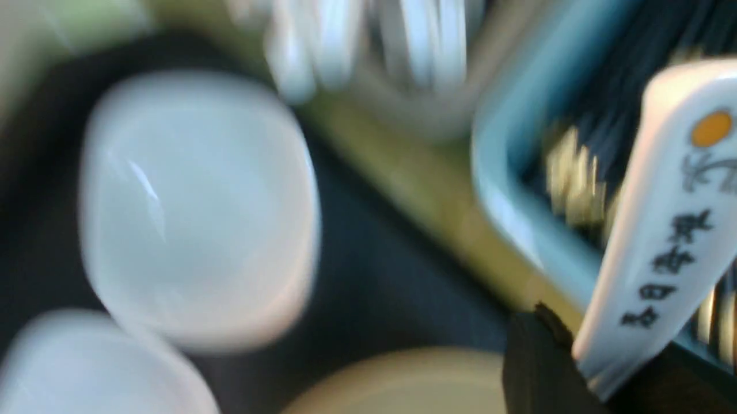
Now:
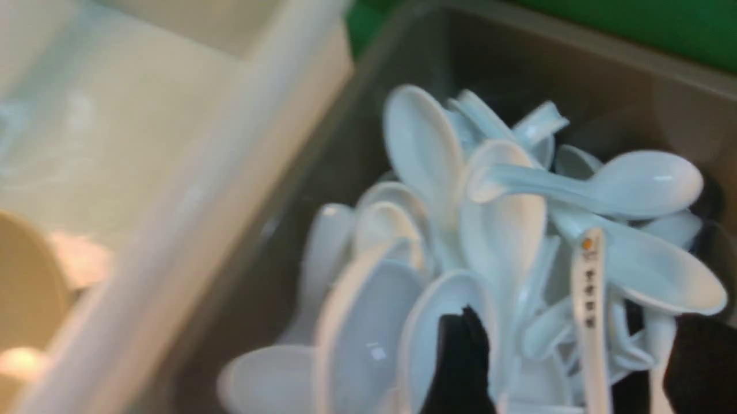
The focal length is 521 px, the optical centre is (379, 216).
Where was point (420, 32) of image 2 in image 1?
out of view
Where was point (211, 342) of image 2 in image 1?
out of view
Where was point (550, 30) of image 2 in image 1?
out of view
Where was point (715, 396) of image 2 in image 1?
on the gripper
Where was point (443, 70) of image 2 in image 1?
out of view
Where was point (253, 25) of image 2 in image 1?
out of view
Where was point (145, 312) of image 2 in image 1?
out of view
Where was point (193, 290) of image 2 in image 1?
out of view
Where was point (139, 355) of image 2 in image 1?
out of view
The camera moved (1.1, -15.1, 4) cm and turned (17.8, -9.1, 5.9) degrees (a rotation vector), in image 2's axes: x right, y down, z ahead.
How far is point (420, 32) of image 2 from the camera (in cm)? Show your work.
Match in image 1: out of view, so can't triangulate
Estimated depth: about 32.0 cm
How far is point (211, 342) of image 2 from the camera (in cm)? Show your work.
Match in image 1: out of view, so can't triangulate
Estimated depth: about 28.1 cm
